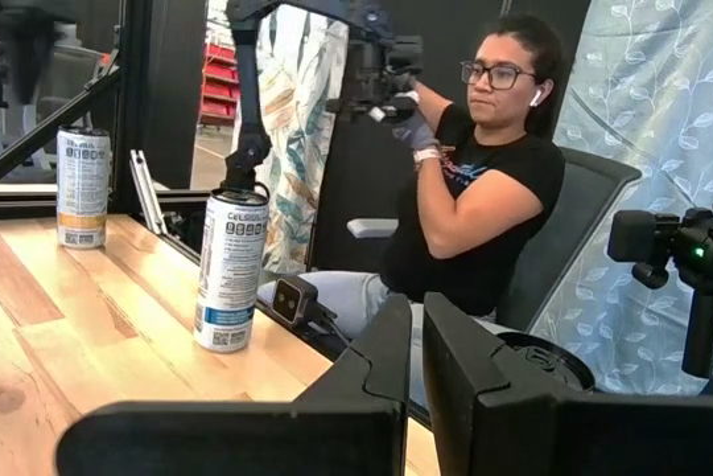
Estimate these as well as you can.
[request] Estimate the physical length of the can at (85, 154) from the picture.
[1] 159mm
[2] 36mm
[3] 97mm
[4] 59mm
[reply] [1]
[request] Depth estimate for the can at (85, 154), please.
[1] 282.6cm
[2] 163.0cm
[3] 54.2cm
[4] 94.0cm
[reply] [3]
